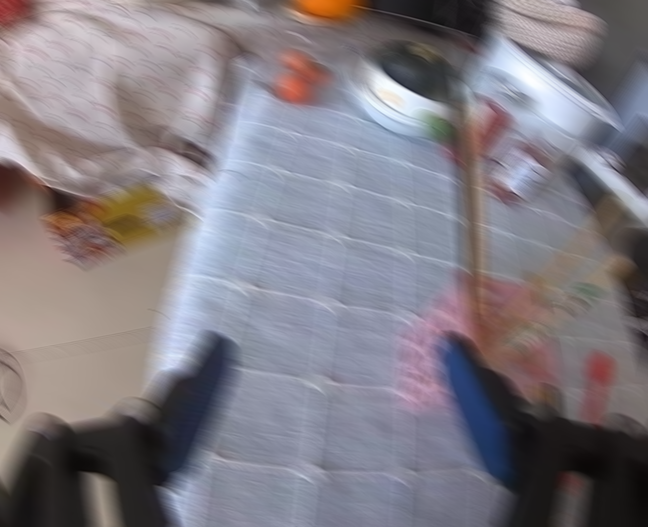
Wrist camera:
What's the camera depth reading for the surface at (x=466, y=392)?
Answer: Roughly 0.089 m.
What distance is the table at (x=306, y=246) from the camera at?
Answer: Around 0.313 m.
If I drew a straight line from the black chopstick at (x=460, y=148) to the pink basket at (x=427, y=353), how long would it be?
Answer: 0.143 m or so.
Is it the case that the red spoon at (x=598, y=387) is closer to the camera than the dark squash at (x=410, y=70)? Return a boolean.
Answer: True
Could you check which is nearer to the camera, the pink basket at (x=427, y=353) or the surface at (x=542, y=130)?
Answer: The pink basket at (x=427, y=353), it seems.
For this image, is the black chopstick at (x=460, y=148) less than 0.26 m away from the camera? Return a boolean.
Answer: True
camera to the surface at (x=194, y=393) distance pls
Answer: Around 0.082 m.
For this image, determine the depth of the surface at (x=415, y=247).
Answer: 0.346 m.
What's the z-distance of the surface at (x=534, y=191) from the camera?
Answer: Close to 0.471 m.
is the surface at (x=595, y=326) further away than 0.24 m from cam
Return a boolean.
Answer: True
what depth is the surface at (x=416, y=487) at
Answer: 0.217 m, roughly.
